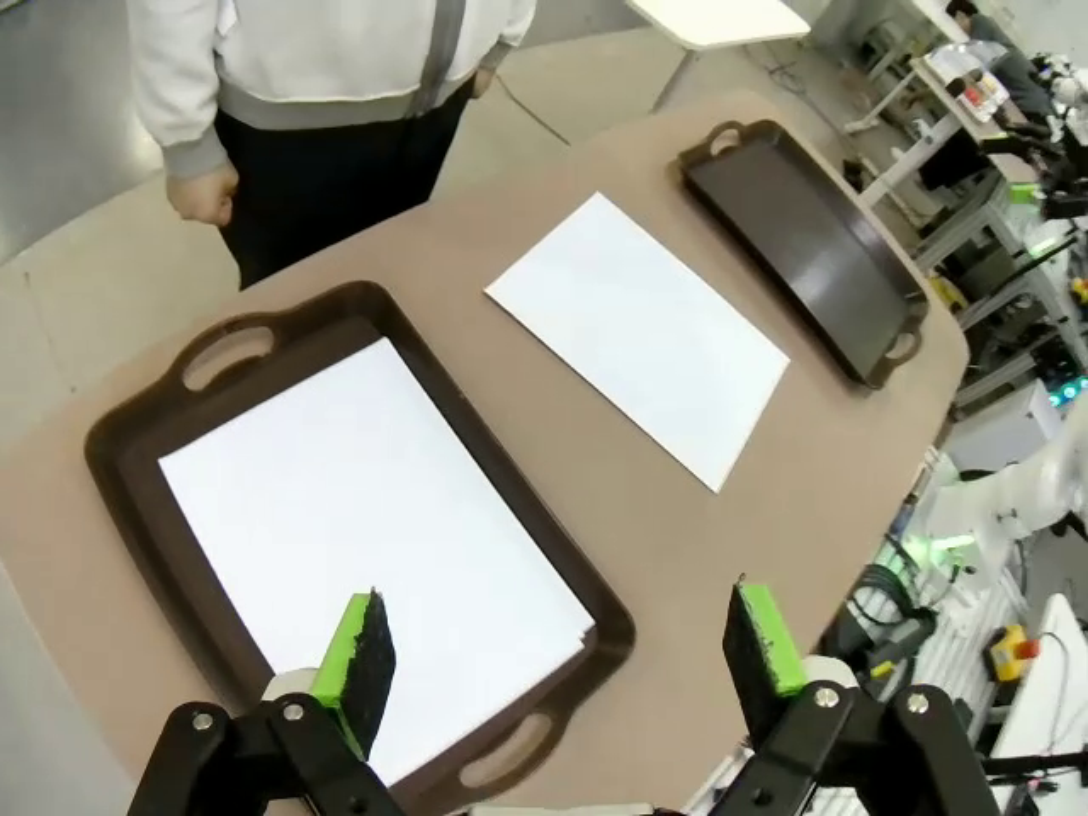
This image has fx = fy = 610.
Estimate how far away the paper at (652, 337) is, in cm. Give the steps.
True size ≈ 29.7 cm
Endpoints: (543, 241), (753, 426)
Apparent size = √((753 − 543)² + (426 − 241)²) = 280 px
Distance from the camera = focal length × true size ÷ apparent size = 610 × 29.7 ÷ 280 = 64.7 cm
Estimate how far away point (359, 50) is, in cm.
46.4
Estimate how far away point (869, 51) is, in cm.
361.7
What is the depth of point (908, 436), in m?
0.74
